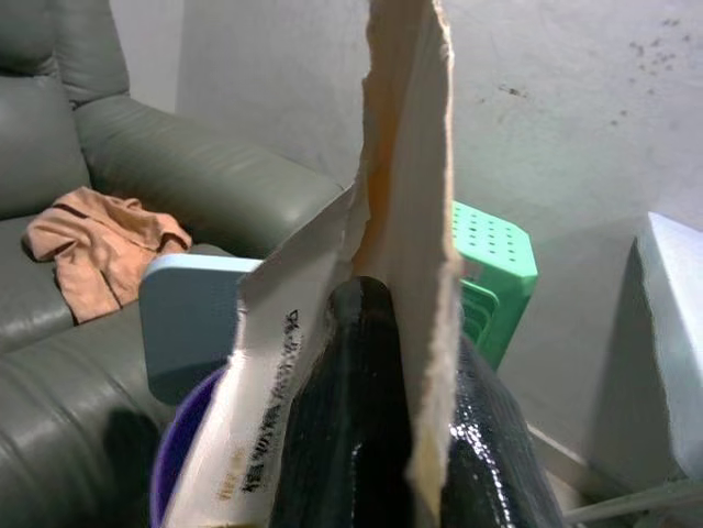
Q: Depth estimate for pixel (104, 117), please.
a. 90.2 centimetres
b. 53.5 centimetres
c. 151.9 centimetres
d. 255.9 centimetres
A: a
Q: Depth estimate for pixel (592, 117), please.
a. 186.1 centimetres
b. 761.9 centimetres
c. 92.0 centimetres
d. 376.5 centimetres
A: c
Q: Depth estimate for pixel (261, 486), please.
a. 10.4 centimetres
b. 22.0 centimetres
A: a
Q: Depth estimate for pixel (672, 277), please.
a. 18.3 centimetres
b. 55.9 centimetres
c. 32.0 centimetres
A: b
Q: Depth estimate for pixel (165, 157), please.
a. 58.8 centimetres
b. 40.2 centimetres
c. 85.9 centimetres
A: c
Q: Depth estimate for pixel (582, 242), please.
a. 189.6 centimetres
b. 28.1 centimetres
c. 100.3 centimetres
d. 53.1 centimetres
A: c
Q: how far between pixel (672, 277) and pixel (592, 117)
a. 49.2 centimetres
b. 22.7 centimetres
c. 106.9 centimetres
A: a
